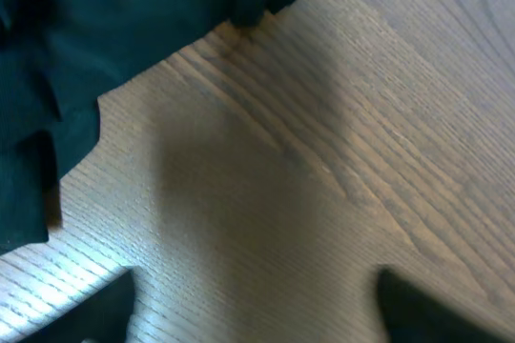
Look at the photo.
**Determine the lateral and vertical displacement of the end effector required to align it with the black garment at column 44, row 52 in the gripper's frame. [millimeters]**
Left 111 millimeters / up 58 millimeters

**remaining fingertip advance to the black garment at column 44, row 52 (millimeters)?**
About 100 millimeters

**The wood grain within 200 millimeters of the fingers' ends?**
Yes

